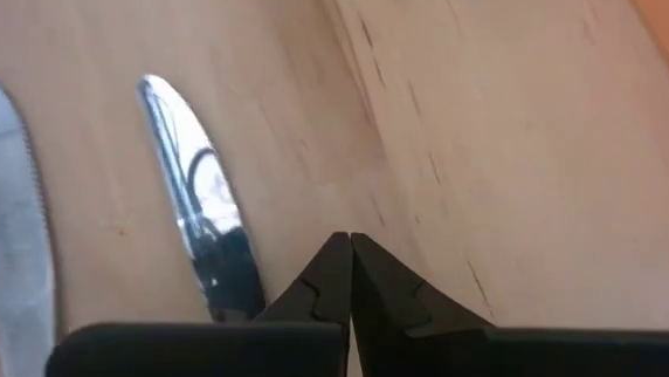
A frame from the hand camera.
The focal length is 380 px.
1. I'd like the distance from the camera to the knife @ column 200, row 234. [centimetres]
11.9 centimetres
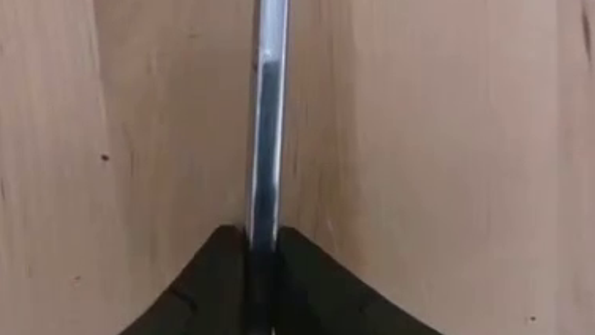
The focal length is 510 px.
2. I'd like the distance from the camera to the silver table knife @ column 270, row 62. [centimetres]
9.1 centimetres
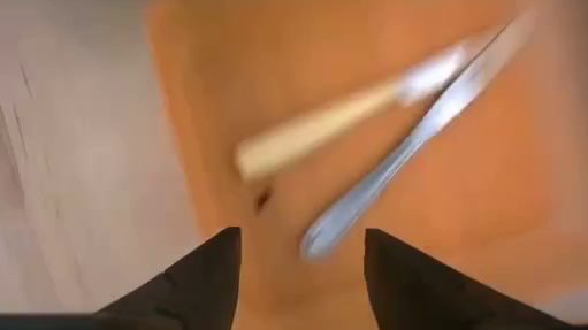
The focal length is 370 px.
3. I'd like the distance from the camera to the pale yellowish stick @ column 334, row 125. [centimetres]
22.7 centimetres
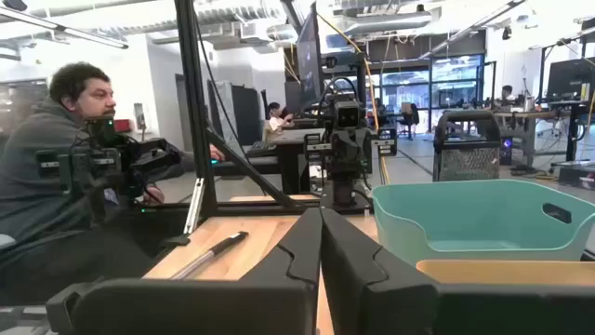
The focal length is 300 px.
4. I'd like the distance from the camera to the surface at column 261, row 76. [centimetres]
527.9 centimetres
